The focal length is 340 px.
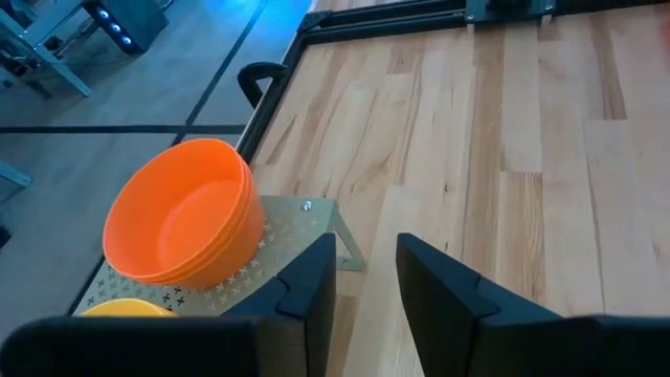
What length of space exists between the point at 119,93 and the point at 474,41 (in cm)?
320.7

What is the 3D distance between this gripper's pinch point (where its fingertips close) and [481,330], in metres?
0.055

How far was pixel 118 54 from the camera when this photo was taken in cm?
337.9

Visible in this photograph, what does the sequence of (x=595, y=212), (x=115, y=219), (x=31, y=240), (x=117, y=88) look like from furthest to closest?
1. (x=117, y=88)
2. (x=31, y=240)
3. (x=595, y=212)
4. (x=115, y=219)

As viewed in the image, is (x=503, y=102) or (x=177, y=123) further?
(x=177, y=123)

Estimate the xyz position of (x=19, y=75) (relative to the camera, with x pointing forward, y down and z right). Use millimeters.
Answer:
(3160, -1092, -2992)

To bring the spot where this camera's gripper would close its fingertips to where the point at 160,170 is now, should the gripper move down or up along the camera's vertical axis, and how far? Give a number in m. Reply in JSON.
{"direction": "up", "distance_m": 0.037}

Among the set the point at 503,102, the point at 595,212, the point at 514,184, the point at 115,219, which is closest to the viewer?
the point at 115,219

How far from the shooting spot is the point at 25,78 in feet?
10.443

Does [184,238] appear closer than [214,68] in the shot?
Yes

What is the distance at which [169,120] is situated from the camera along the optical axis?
241.5 centimetres

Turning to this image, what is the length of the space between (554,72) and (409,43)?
0.780ft

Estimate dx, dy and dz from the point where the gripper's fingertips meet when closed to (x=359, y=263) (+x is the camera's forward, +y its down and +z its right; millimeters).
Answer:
(284, 64, 16)

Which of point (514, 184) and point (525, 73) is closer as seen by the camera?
point (514, 184)

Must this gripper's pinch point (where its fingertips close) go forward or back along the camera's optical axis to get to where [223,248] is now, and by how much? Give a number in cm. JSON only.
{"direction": "forward", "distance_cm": 12.5}

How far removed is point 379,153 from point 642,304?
317mm

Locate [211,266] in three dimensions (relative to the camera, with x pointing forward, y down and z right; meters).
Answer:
(0.238, 0.052, -0.088)

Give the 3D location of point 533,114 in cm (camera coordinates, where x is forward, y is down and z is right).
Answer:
(43.7, -10.0, 25.4)

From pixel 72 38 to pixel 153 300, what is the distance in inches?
159.80

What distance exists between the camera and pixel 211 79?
2570 mm

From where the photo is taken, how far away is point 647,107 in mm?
394

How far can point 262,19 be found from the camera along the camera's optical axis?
2.875 metres

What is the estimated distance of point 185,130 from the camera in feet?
7.494

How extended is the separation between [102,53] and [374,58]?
4.052m

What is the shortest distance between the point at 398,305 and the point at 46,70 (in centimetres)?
413.6

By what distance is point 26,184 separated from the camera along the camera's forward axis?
250.7 cm

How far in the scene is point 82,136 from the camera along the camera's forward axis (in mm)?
2669
